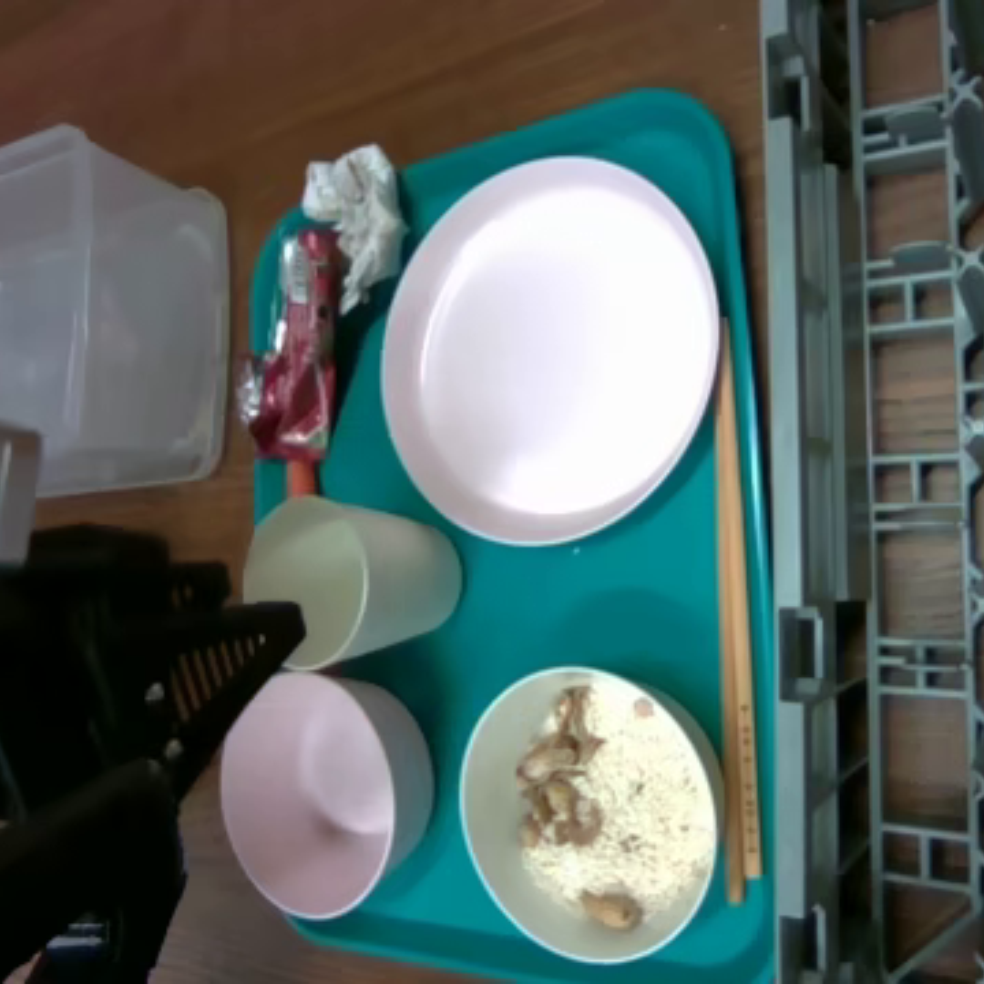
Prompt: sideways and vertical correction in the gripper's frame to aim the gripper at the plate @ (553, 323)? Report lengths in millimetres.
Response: 24 millimetres left; 39 millimetres down

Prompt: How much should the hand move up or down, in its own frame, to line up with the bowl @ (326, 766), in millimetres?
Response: 277 millimetres down

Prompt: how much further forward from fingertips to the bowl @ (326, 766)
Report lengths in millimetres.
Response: about 314 millimetres

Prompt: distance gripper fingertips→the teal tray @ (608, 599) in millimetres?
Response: about 329 millimetres

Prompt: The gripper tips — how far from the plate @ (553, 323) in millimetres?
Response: about 369 millimetres

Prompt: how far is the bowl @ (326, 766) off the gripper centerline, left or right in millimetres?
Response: 153 millimetres left

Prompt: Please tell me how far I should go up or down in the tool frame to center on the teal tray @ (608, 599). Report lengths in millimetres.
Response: 153 millimetres down

